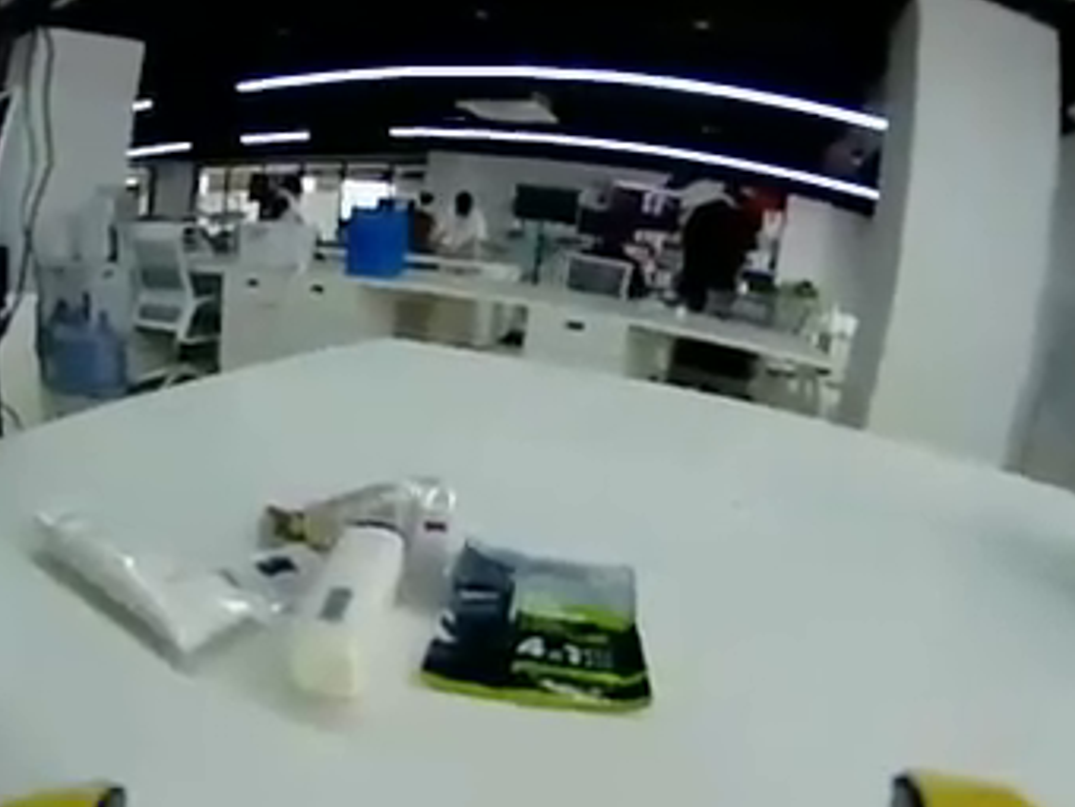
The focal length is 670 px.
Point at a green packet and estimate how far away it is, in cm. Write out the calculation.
Location: (532, 631)
Opposite edges: (440, 614), (640, 646)
Span in the image = √((640 - 440)² + (646 - 614)²) = 203 px
True span ≈ 11.4 cm
Distance from the camera = focal length · true span / span in the image = 670 · 11.4 / 203 = 37.6 cm
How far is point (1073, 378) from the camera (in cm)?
225.2
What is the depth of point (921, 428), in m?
2.386
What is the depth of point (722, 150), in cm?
489.1
